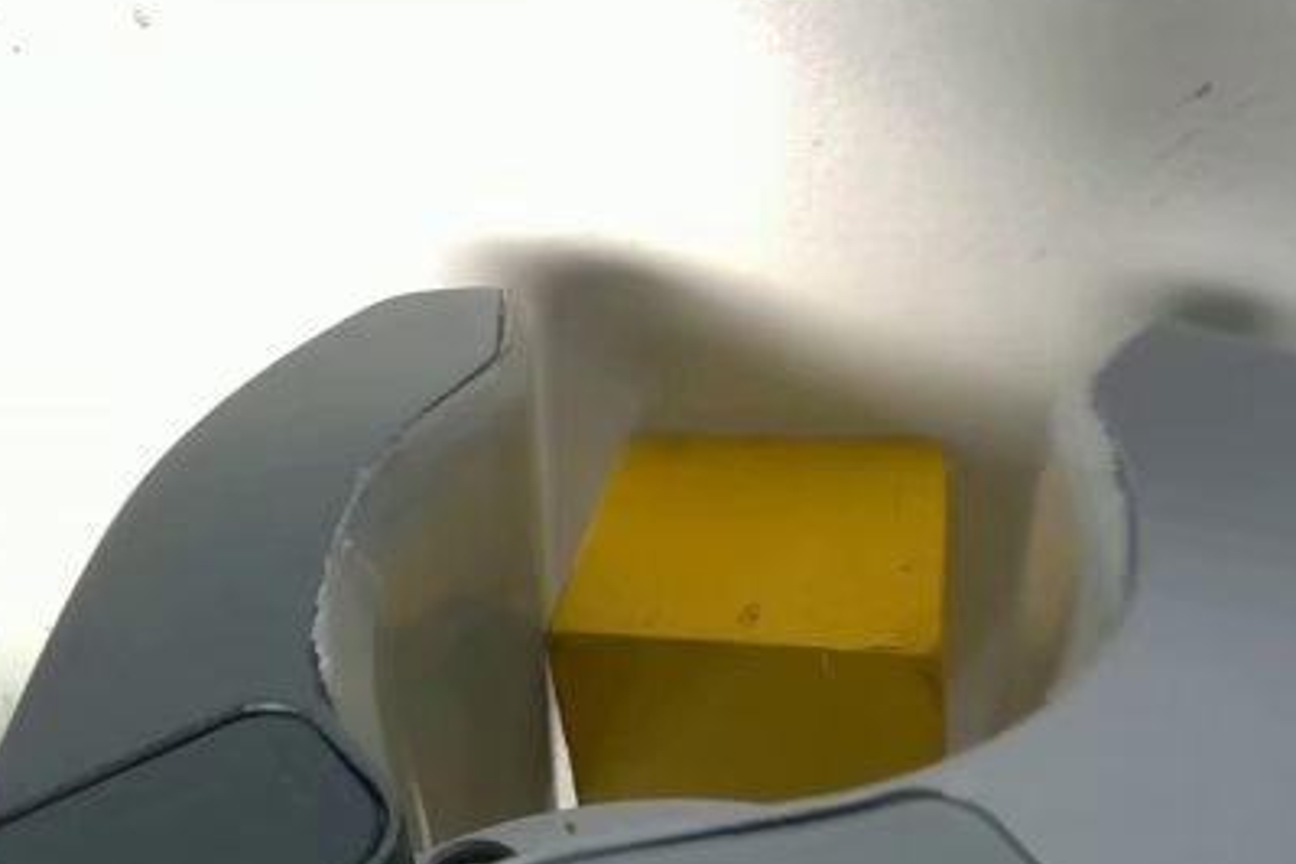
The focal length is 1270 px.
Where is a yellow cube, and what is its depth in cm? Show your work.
Location: (745, 644)
Endpoints: (553, 620), (940, 620)
Size in pixels = 940 − 553 = 387 px
Real size ≈ 3.9 cm
Distance from the camera = focal length × real size ÷ size in pixels = 1270 × 3.9 ÷ 387 = 12.8 cm
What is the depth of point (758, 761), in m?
0.13
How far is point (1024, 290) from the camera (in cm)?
14.2
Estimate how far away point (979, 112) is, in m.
0.13
